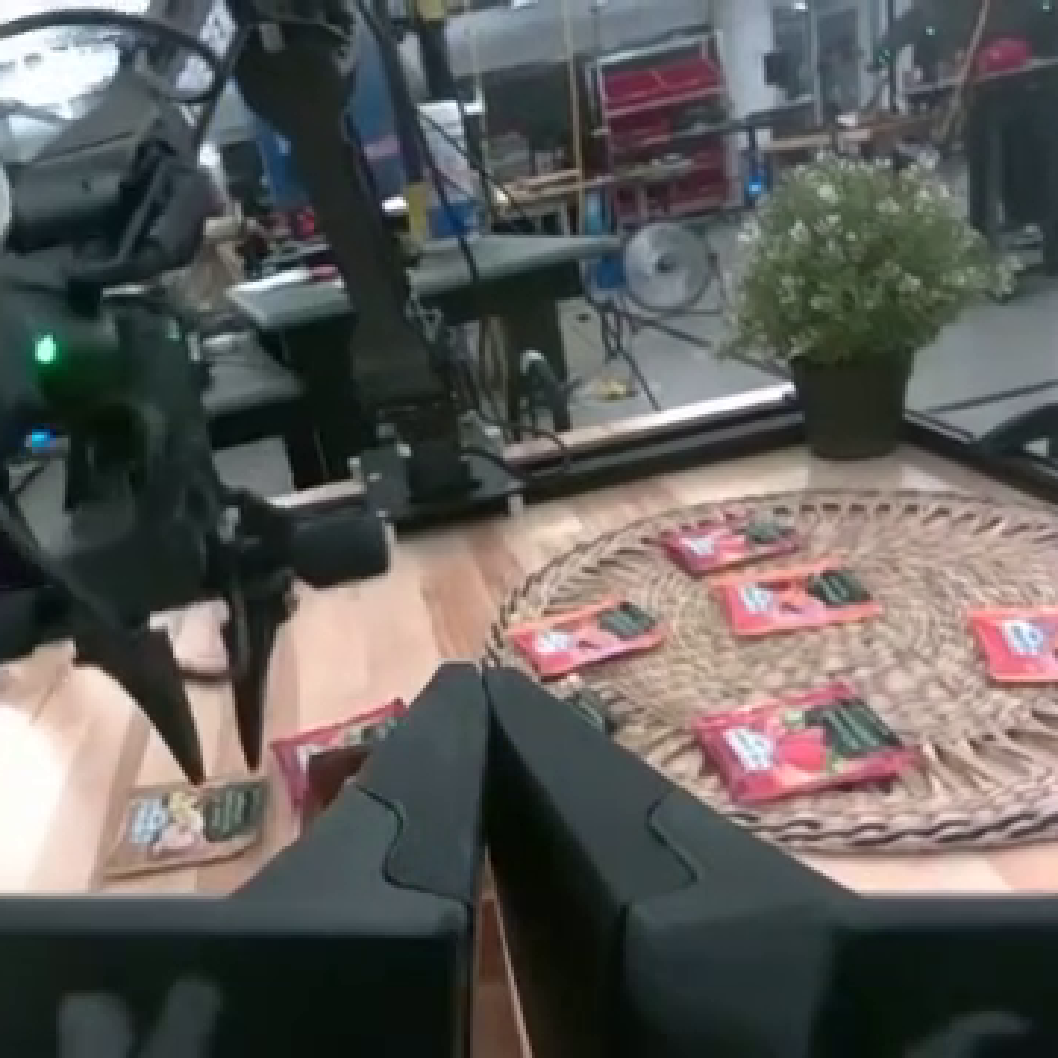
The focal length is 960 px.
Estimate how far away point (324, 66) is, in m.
0.577
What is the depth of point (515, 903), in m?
0.088
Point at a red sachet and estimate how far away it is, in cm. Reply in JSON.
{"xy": [806, 745], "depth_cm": 41.0}
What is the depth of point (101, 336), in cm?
37.5
